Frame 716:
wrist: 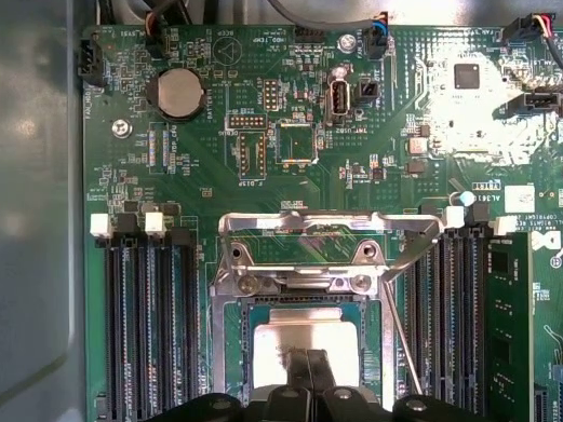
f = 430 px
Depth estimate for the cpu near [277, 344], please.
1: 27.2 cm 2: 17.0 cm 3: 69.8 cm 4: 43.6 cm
2: 17.0 cm
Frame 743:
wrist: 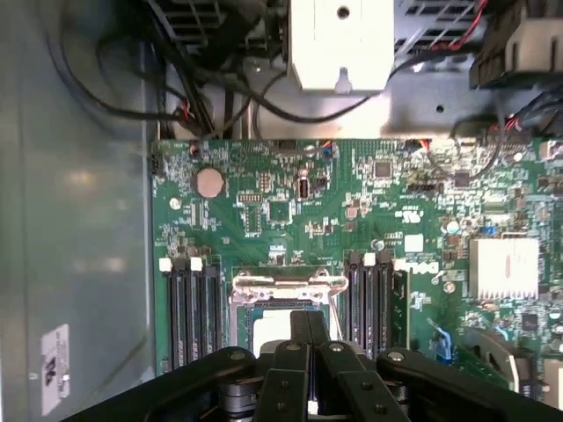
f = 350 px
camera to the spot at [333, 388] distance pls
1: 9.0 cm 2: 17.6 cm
1: 9.0 cm
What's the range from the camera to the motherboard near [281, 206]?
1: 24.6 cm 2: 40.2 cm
1: 24.6 cm
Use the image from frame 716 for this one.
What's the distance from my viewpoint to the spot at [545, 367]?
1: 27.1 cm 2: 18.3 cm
2: 18.3 cm
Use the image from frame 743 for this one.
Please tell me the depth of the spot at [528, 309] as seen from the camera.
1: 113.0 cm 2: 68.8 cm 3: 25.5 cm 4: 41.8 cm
3: 25.5 cm
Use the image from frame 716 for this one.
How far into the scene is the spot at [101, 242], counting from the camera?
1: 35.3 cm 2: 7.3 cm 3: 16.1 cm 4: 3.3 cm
3: 16.1 cm
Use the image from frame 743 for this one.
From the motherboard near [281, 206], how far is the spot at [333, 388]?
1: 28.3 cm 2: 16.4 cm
2: 16.4 cm
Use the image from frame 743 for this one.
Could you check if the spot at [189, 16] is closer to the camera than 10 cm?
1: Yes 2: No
2: No
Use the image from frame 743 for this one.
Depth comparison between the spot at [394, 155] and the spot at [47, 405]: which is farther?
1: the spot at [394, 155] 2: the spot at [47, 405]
1: the spot at [394, 155]
